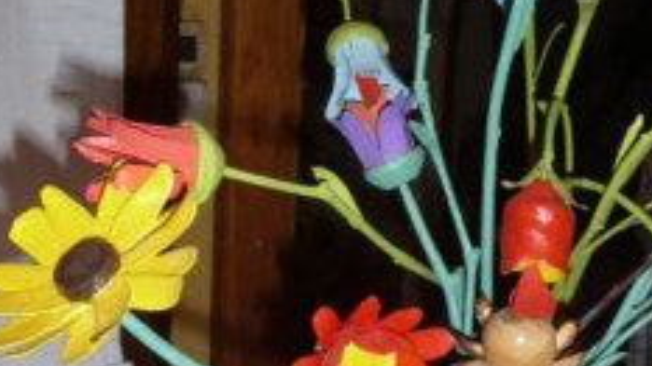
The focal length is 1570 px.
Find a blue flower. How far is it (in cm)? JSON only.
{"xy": [373, 104], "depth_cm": 88.3}
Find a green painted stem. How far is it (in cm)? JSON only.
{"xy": [513, 40], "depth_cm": 87.7}
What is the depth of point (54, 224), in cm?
77.2
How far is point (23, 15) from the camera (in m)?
1.308
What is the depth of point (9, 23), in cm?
129.9
